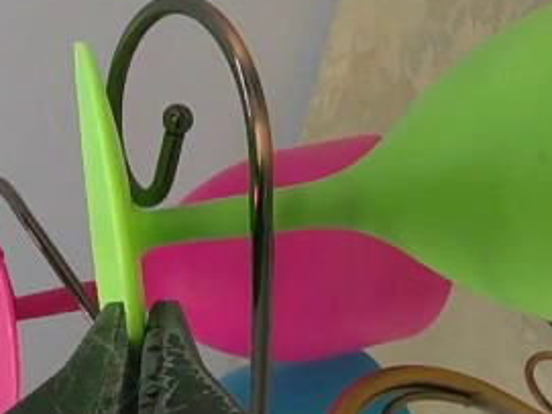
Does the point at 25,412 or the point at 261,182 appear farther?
the point at 261,182

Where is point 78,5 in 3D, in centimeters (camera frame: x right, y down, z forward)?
(-11.9, -12.2, 46.6)

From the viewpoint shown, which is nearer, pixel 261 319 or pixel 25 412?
pixel 25 412

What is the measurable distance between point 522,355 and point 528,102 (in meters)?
0.369

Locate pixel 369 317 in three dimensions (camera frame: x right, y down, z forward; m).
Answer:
(0.032, 0.038, 0.280)

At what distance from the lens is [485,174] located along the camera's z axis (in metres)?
0.153

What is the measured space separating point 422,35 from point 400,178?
0.383 metres

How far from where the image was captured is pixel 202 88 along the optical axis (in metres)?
0.553

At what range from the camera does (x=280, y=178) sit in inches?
10.92

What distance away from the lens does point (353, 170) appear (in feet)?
0.533

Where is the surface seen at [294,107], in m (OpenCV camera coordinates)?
(0.013, -0.077, 0.611)

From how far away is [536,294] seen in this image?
16.0 centimetres

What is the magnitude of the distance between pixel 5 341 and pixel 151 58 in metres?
0.328

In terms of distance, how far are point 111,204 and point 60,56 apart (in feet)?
1.184

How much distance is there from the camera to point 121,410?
0.094m

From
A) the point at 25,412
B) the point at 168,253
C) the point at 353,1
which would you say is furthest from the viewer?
the point at 353,1

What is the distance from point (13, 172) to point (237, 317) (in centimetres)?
28.7

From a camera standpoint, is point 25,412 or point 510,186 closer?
point 25,412

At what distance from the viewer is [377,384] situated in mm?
256

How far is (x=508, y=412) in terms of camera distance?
27.2 cm

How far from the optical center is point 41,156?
0.501 meters

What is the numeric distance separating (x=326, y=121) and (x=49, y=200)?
8.29 inches

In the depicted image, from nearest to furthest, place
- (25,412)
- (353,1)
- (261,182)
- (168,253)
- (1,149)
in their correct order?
(25,412)
(261,182)
(168,253)
(1,149)
(353,1)
